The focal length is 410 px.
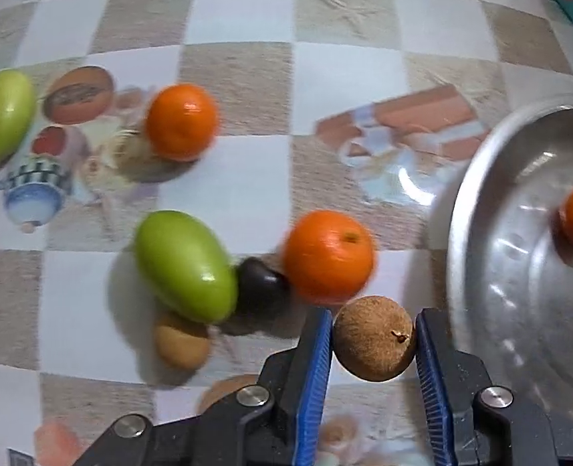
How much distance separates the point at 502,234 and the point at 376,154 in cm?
8.0

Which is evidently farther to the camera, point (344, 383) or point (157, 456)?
point (344, 383)

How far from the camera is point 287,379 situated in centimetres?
9.0

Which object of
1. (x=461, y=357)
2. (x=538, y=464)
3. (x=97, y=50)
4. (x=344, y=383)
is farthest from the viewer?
(x=97, y=50)

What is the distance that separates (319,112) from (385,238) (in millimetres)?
76

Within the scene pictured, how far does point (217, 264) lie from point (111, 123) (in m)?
0.118

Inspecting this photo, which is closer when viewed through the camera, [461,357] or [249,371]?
[461,357]

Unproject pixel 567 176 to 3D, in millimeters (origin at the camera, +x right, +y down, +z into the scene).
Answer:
(167, -33, 203)

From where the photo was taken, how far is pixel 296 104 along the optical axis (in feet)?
0.700

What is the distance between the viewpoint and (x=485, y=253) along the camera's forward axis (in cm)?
18.9

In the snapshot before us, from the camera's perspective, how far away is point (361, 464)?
0.538 feet

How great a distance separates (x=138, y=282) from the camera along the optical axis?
189mm

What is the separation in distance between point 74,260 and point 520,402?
0.200 meters

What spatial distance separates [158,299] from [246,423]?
123 mm

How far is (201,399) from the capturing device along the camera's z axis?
0.571 ft

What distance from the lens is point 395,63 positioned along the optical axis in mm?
222

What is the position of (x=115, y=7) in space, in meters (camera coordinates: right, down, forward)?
(-0.125, -0.148, 0.234)

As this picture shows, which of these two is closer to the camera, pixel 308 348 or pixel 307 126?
pixel 308 348

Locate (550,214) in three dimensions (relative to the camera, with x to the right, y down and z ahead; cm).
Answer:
(14.8, -0.9, 19.8)

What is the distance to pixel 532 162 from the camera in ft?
0.646

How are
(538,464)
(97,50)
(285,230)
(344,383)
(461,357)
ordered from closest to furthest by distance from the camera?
(538,464)
(461,357)
(344,383)
(285,230)
(97,50)

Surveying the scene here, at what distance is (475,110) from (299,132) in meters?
0.105

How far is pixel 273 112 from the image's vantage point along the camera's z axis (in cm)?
21.3
